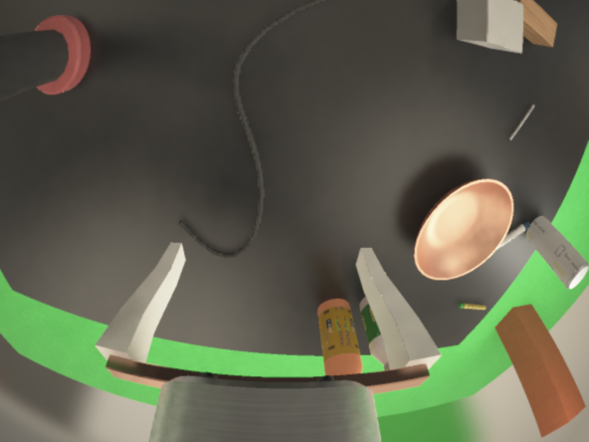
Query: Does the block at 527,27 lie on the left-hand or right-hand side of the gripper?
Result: Right
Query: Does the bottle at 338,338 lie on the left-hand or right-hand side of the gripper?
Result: Right
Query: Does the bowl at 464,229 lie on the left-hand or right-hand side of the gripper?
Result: Right
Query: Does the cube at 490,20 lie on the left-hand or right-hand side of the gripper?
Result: Right
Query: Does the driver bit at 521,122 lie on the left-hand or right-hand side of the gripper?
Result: Right
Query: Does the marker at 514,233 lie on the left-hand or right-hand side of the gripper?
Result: Right
